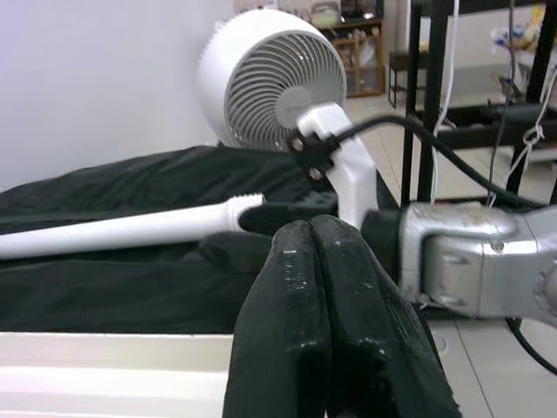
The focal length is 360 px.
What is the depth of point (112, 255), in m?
0.356
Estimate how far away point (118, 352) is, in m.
0.212
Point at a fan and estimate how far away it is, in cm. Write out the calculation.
Pixel: (269, 78)
Edge pixels: (208, 121), (320, 34)
Size in the image = sqrt((320 - 208)^2 + (121 - 34)^2) = 142 px
Real size: about 22.3 cm
Distance = focal length * real size / size in the image = 360 * 22.3 / 142 = 56.5 cm
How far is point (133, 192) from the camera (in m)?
0.460
